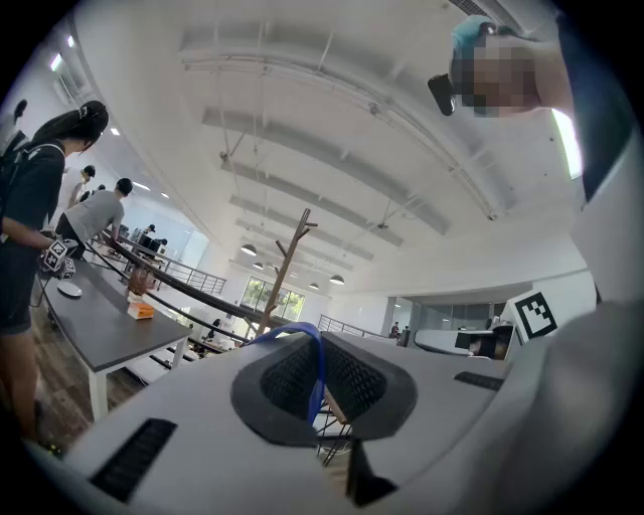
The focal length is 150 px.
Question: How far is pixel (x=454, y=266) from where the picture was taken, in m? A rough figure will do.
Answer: Around 2.58m.

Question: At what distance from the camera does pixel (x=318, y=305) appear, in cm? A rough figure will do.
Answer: About 719cm.

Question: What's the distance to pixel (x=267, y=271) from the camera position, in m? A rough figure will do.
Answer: The camera is 7.21m from pixel (x=267, y=271).

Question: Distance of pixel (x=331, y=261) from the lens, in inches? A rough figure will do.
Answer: It's roughly 241in from the lens.

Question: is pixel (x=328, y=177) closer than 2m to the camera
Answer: No

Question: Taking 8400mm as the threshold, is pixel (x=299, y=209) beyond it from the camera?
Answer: No

